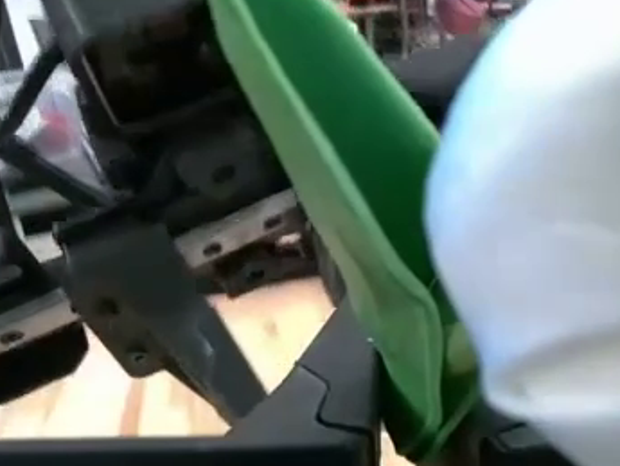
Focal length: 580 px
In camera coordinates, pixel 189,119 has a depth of 17 centimetres.
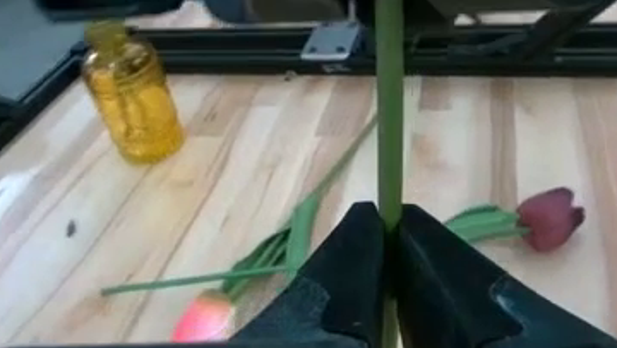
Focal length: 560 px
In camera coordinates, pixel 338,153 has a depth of 48 centimetres.
